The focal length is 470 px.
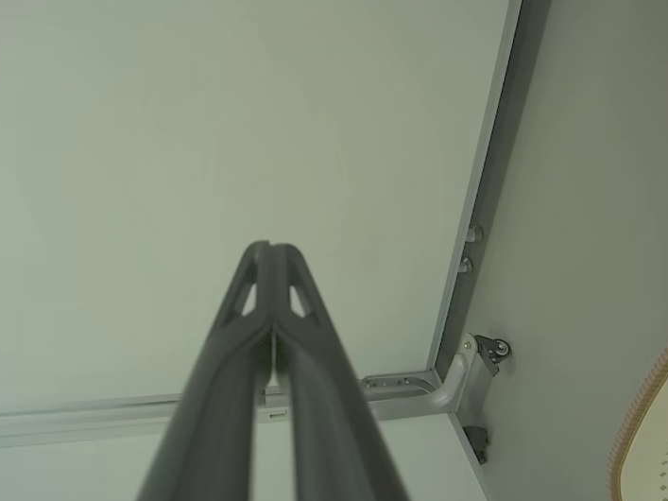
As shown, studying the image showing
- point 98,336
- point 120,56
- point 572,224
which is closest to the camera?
point 120,56

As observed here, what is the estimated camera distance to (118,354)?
0.96 m

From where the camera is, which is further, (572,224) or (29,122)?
(572,224)

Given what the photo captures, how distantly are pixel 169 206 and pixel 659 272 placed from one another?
0.71m

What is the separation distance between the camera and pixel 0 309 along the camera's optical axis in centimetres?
83.3

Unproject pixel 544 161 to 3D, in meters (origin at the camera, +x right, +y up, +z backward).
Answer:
(0.338, 0.147, -0.806)

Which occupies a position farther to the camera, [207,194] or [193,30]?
[207,194]

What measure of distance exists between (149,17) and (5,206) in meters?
0.41

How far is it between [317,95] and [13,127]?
0.49 metres

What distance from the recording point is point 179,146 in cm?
72.9

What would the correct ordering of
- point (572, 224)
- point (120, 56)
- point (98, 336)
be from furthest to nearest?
point (98, 336)
point (572, 224)
point (120, 56)

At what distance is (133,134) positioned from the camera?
0.70 meters

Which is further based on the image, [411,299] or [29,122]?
[411,299]

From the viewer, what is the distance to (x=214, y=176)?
0.77 m

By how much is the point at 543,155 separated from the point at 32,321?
3.269 feet

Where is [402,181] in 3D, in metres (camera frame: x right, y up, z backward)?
(0.121, 0.125, -0.860)

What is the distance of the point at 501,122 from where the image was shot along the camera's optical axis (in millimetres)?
909

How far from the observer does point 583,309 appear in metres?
0.77

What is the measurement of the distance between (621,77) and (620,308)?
1.010 ft

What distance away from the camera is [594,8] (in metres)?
0.67

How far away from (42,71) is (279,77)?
1.182 ft

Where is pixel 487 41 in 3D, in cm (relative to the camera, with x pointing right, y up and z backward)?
(23.6, 32.5, -74.2)

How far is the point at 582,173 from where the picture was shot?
73.0cm
